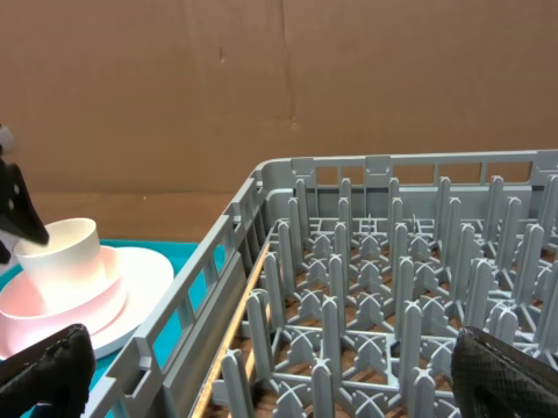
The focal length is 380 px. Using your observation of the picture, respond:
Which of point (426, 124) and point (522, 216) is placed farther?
point (426, 124)

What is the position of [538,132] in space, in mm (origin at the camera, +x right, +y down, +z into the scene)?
(345, -101, 504)

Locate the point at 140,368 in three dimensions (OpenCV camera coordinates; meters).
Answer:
(-0.084, 0.097, 0.226)

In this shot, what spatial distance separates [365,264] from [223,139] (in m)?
0.328

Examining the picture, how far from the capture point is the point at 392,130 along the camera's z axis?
551mm

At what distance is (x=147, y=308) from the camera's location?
0.363 m

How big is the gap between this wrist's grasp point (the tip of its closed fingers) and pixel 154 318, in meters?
0.164

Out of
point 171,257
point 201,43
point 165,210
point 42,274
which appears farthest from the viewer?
point 165,210

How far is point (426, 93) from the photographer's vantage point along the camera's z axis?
518 mm

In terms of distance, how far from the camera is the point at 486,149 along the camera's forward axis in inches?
20.85

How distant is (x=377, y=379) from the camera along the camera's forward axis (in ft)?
0.951

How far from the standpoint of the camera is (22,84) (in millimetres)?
690

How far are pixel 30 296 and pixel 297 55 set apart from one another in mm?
444

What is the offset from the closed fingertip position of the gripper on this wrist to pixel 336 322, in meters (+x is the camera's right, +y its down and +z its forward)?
(0.041, 0.042, 0.162)

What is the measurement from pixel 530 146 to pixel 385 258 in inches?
10.89

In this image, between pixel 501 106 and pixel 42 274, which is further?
pixel 501 106

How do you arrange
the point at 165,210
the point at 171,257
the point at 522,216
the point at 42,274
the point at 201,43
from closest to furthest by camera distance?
the point at 42,274, the point at 522,216, the point at 171,257, the point at 201,43, the point at 165,210

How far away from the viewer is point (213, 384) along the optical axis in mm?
272

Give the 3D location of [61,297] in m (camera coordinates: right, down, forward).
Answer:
(-0.210, 0.086, 0.358)

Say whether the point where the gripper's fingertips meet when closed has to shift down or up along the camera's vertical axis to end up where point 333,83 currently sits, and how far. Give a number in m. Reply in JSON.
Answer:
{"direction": "up", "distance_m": 0.216}

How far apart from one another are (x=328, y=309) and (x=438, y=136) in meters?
0.386

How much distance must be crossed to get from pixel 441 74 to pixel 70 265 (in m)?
0.498

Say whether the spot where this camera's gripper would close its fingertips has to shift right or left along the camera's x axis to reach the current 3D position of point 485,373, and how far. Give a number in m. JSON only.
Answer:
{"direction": "right", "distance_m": 0.046}

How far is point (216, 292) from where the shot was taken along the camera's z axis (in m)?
0.326

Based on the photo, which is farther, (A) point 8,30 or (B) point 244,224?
(A) point 8,30

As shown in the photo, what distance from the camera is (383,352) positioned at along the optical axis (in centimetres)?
30.3

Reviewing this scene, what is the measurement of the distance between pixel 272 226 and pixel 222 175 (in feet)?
0.695
